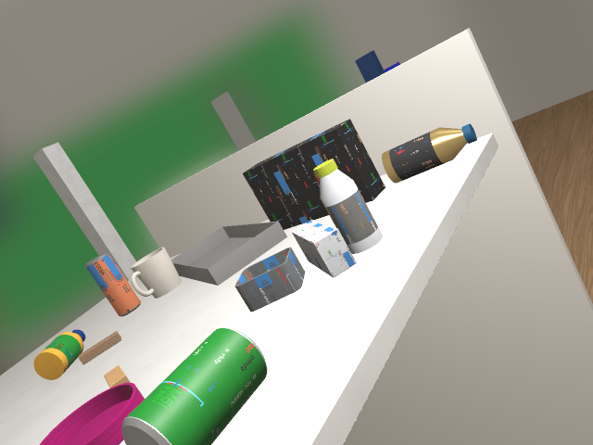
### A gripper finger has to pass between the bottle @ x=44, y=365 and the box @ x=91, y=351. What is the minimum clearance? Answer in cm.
Approximately 2 centimeters.

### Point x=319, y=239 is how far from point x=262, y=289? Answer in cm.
Approximately 11 centimeters.

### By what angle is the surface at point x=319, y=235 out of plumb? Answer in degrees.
Approximately 88°.

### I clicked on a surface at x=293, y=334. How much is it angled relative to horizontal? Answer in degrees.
Approximately 0°.

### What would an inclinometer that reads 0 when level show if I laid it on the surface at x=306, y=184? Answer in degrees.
Approximately 90°.

